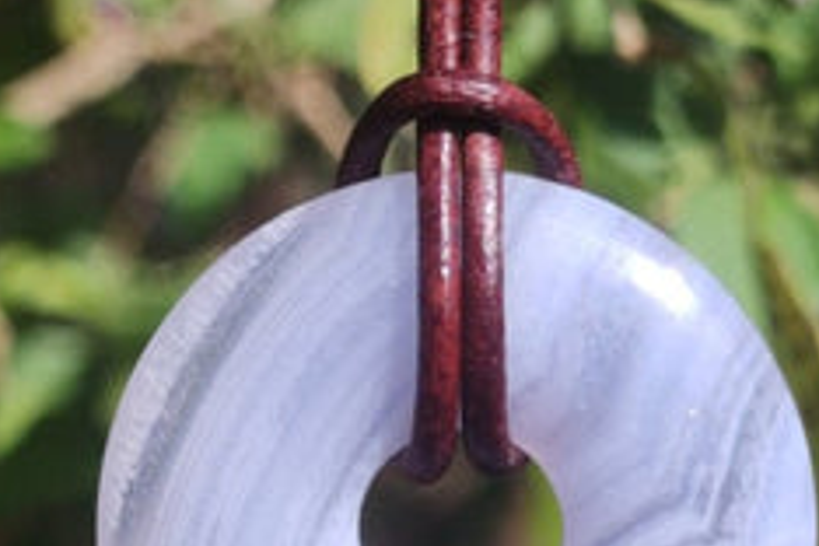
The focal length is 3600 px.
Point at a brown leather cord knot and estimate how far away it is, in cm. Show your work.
Location: (456, 113)
Edges: (358, 120), (558, 124)
Apparent span = √((558 - 358)² + (124 - 120)²) = 200 px
True span ≈ 1.1 cm
Depth = focal length × true span / apparent span = 3600 × 1.1 / 200 = 19.8 cm
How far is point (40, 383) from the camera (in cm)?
29.2
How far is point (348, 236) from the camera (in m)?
0.200
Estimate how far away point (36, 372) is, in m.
0.292
